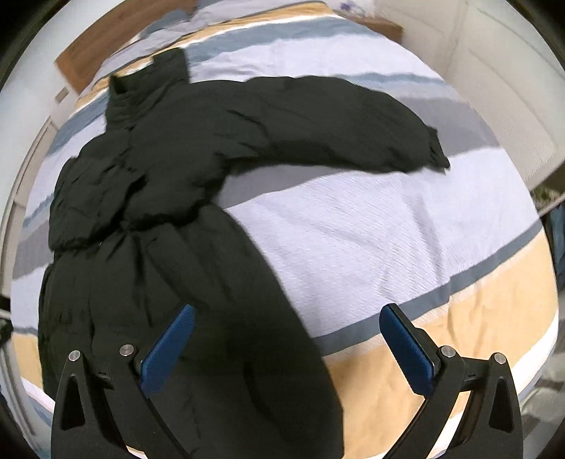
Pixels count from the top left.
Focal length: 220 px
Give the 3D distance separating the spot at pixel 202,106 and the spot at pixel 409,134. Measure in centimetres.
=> approx. 33.2 centimetres
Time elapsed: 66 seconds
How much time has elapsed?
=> 66 seconds have elapsed.
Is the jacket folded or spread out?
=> Spread out
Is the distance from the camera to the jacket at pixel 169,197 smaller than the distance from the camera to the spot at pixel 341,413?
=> no
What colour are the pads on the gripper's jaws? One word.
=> Blue
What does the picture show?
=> A dark jacket lies on a bed with striped bedding, with two black gripper jaws with blue pads in the foreground.
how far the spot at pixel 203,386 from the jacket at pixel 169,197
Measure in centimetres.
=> approx. 20.6 centimetres
